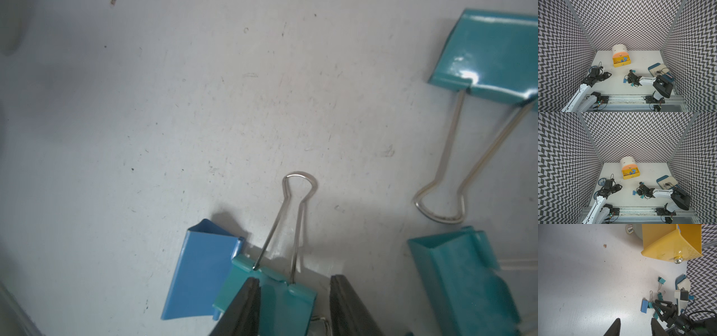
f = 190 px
how far away is the blue clip at 200,272 from the camera in this shot
I need it in cm. Just the number.
Answer:
10.4
Checking alignment with the blue clip at 200,272: does the arm go left or right?
Answer:
left
Say the move that gets the fingers lined up with the teal clip at 285,299. I need it in cm. Just the number. Count right and up as positive.
Answer:
0.0, -0.6
